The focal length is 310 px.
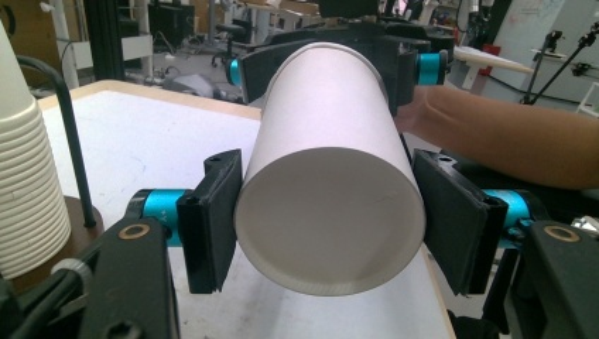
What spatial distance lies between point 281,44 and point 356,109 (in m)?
0.12

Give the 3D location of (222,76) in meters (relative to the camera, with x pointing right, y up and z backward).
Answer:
(-0.751, 0.900, -3.023)

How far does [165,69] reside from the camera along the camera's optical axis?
2.79 meters

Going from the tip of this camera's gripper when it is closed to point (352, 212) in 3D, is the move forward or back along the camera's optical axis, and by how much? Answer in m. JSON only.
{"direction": "back", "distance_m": 0.027}

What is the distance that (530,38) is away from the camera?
3.57m

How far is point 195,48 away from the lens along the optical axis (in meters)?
3.57

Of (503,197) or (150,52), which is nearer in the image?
(503,197)

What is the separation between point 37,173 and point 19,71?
0.193ft

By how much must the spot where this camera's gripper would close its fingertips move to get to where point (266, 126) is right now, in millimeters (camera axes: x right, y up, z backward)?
(-22, 21, 7)

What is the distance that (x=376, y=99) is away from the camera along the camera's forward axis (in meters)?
0.12

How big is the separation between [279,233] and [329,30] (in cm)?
16.9

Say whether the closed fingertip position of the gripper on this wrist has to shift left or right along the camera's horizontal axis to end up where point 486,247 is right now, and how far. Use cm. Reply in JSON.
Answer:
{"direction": "right", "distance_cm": 3.5}

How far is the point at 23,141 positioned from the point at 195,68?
3.22 meters

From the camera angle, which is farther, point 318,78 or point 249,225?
point 318,78

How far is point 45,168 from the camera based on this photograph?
0.621 feet

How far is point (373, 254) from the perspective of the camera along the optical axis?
0.294 feet

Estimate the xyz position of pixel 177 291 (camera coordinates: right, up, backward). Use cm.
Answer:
(-8.5, -8.7, -21.3)

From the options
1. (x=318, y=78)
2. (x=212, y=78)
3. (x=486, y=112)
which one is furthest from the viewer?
(x=212, y=78)

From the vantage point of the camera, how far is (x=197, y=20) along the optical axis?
3699 mm

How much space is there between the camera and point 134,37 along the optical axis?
7.271 ft

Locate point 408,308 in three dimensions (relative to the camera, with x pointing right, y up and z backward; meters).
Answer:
(0.085, -0.108, -0.234)

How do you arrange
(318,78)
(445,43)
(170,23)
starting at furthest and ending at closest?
(170,23) > (445,43) > (318,78)

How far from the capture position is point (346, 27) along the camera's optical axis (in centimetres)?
20.8

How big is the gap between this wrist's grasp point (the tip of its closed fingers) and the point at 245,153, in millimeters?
314

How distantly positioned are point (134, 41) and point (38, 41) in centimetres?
56.5

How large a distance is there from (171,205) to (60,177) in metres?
0.30
